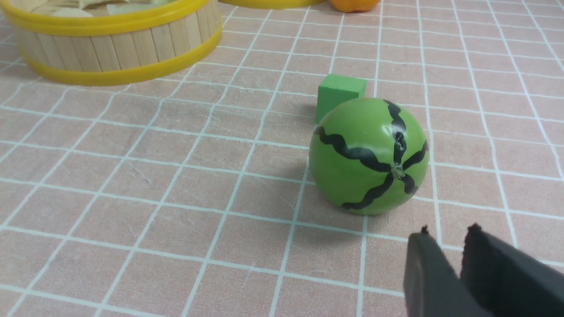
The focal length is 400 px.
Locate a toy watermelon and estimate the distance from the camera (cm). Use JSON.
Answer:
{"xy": [368, 156], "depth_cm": 22.8}

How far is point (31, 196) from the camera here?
301mm

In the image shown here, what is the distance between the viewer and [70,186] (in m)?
0.31

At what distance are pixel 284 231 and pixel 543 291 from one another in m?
0.19

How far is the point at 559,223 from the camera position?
10.52 inches

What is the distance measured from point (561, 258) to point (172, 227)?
249mm

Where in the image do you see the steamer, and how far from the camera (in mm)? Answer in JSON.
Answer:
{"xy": [114, 49], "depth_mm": 388}

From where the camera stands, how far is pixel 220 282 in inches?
9.55

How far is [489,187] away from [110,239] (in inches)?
10.58

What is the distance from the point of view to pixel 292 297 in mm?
234

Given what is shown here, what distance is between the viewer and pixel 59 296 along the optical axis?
0.786 feet

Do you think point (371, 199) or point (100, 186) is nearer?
point (371, 199)

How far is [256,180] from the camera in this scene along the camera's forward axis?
1.001 feet

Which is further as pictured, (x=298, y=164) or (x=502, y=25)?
(x=502, y=25)

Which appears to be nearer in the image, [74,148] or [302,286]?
[302,286]

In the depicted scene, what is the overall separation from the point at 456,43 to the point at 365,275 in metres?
0.33

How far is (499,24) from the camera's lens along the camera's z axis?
1.603ft

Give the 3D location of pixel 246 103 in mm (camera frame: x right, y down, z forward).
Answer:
(-34, -57, 381)

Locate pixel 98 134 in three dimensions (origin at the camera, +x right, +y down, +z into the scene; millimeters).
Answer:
(-160, -25, 352)
